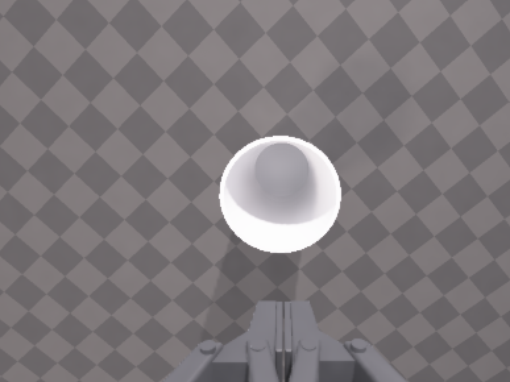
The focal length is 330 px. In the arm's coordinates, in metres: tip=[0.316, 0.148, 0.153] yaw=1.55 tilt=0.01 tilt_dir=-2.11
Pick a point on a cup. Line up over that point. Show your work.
Cup: at (280, 194)
Spot straight below the gripper: (284, 183)
Gap right in the image ≈ -0.005 m
Gap up in the image ≈ -0.011 m
Image right, in the arm's axes = (cos(yaw), sin(yaw)) = (cos(1.55), sin(1.55)) = (0.021, 1.000)
Image up, in the arm's axes = (-sin(yaw), cos(yaw)) = (-1.000, 0.021)
Move = gap right × image right + gap up × image up = -0.005 × (0.021, 1.000) + (-0.011) × (-1.000, 0.021) = (0.011, -0.005) m
Target = tip + move = (0.316, 0.148) + (0.011, -0.005) = (0.327, 0.143) m
Length of the move = √(0.011² + (-0.005)²) = 0.012 m
Lined up to begin with (within 0.02 m)? 0.012 < 0.02, so yes
